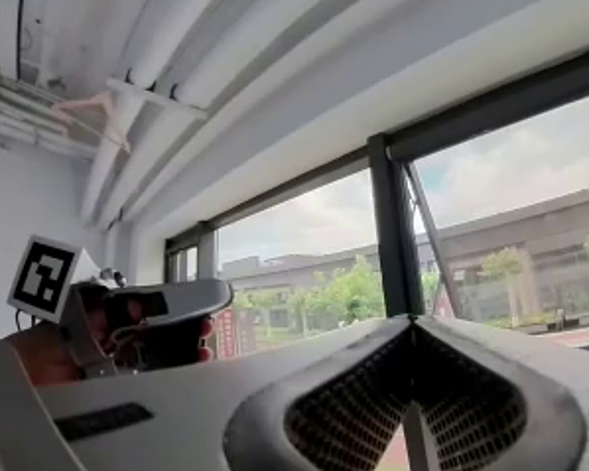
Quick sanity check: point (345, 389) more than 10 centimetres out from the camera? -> nope
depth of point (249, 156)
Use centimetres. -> 129.9 centimetres
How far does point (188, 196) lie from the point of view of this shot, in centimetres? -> 188.3 centimetres
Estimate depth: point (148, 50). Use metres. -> 0.971 metres
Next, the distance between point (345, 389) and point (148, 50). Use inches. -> 49.1 inches
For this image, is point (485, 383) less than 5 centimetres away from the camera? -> nope
